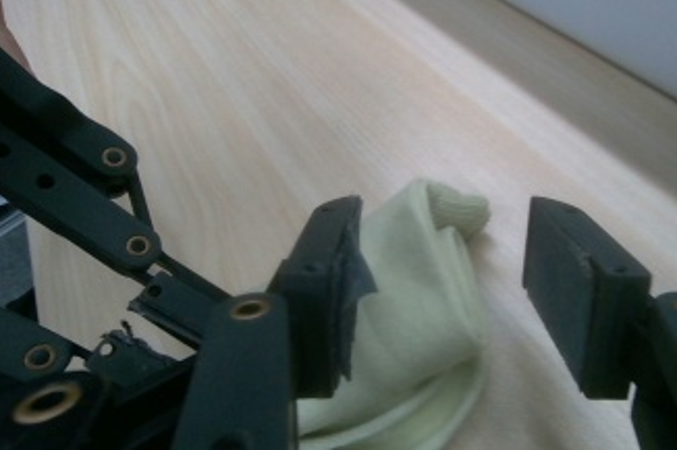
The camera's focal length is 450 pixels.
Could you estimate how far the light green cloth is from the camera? roughly 11.8 cm
